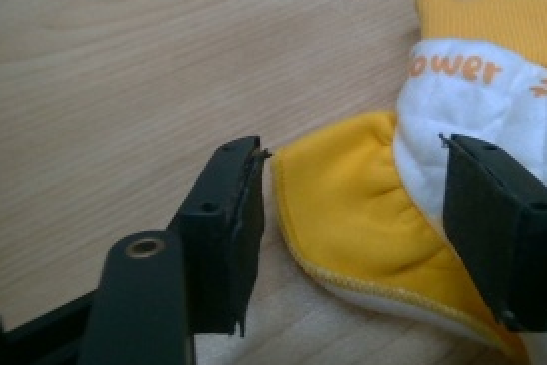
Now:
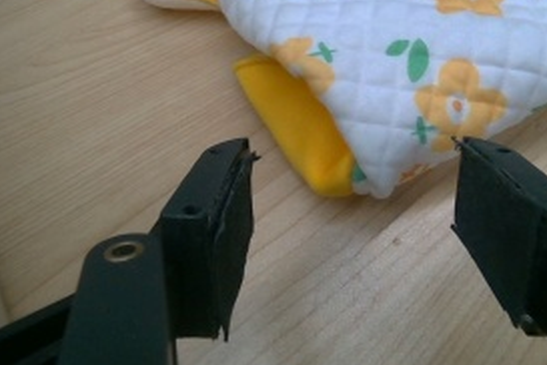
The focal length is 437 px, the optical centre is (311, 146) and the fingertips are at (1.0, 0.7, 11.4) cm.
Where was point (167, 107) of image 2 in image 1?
[216, 111]
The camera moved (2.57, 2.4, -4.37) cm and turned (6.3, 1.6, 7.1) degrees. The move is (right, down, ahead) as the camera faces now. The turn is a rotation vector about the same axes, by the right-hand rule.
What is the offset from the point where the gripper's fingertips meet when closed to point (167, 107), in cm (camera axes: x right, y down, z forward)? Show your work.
Match in image 1: (216, 111)
Lens distortion: small
With the camera's turn undone = (216, 111) rotated by (-6.3, -1.6, -7.1) degrees = (203, 172)
Disparity in y = 172 - 107 = 65 px
Pixels from centre = 172 - 146 = 26 px
Depth = (focal length · move down - pixels from centre · move ahead) / disparity = (437 · 2.4 - 26 · (-4.37)) / 65 = (1048.8 - (-113.62)) / 65 = 1162.42 / 65 = 17.9 cm
Right of the camera = (x - centre x) · depth / focal length = (167 - 311) · 17.9 / 437 = -5.9 cm
Down from the camera = (y - centre y) · depth / focal length = (107 - 146) · 17.9 / 437 = -1.6 cm
Offset = (right, down, depth) - fingertips = (-5.9, -1.6, 17.9) - (1.0, 0.7, 11.4) = (-6.9, -2.3, 6.5) cm
Is that point where the fingertips would close? no
